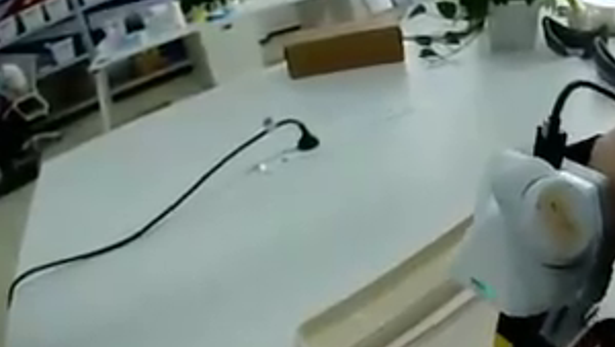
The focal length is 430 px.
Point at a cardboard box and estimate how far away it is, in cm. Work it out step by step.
Pixel: (365, 44)
Edges: (285, 54), (400, 37)
Apparent size = √((400 − 285)² + (54 − 37)²) = 116 px
Physical size ≈ 29.6 cm
Distance = focal length × physical size / apparent size = 430 × 29.6 / 116 = 109.7 cm
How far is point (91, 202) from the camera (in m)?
0.75
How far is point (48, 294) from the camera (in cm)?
51.6
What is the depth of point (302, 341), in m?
0.36
